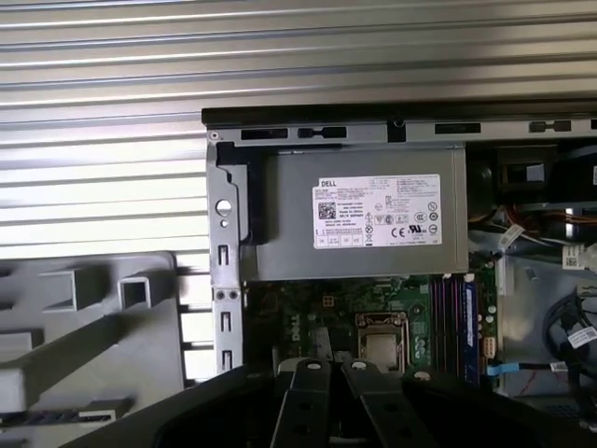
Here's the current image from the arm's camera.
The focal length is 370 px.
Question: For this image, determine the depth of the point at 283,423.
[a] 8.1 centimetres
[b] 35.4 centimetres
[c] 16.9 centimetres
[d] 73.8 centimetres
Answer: a

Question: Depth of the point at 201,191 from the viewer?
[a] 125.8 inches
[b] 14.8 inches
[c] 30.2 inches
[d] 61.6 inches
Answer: b

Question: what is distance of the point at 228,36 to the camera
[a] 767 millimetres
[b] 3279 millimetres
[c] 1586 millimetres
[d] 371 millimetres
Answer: d

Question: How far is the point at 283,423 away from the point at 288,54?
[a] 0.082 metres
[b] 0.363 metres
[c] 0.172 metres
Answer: b

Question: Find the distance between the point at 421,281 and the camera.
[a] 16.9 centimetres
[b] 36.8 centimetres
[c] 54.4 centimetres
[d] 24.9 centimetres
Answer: b

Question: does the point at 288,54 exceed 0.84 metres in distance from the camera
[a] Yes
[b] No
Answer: b

